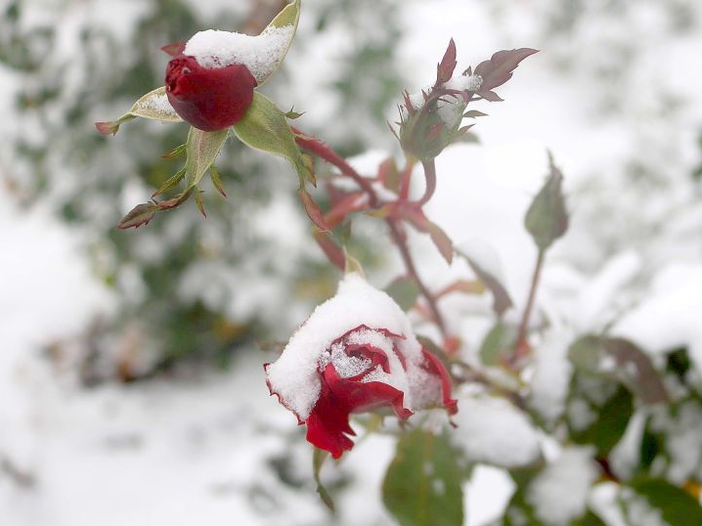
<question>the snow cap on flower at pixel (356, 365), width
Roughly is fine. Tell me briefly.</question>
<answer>Maybe 4cm.</answer>
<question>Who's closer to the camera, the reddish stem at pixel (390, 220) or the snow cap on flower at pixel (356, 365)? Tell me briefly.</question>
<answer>The snow cap on flower, by the look of it.</answer>
